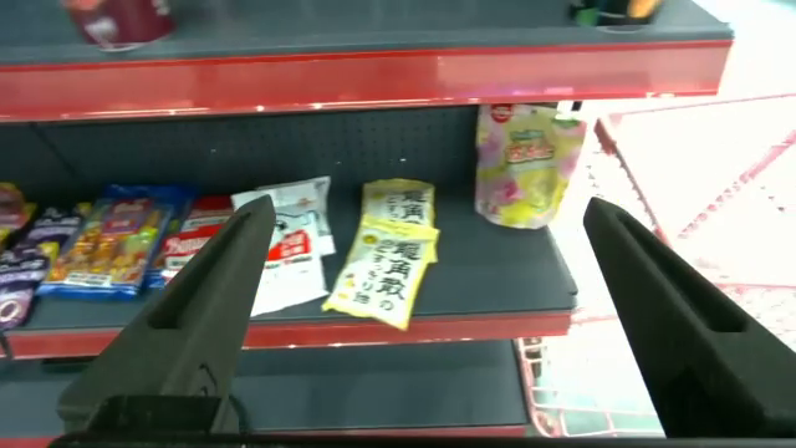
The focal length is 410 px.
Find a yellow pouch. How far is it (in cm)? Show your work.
Position in the image: (392, 249)
Edge pixels: (347, 258), (419, 283)
Span in the image = sqrt((419 - 347)^2 + (283 - 258)^2) = 76 px
Physical span: about 12.3 cm
Distance = focal length * physical span / span in the image = 410 * 12.3 / 76 = 66.4 cm
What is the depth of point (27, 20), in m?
0.364
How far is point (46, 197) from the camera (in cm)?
80.5
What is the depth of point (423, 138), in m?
0.731
